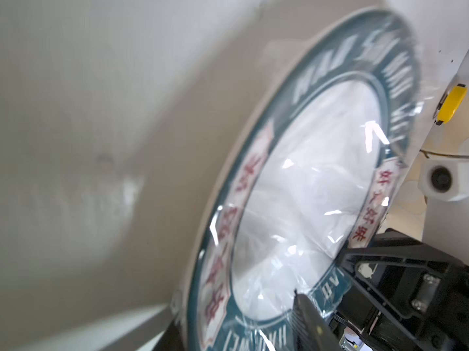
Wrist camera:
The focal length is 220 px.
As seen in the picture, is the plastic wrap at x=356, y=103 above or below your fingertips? above
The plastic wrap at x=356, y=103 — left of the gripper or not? no
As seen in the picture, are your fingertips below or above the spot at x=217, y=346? above
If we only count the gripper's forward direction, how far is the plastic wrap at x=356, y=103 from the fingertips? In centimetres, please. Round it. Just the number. 3
